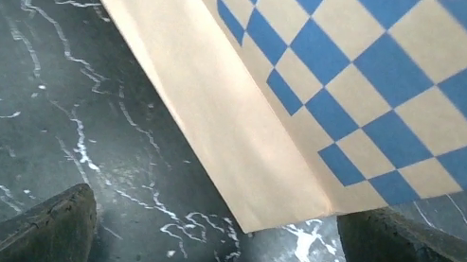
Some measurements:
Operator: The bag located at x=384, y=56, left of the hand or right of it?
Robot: Right
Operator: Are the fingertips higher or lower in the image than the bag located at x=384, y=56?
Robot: Lower
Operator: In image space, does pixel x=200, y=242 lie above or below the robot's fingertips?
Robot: Below
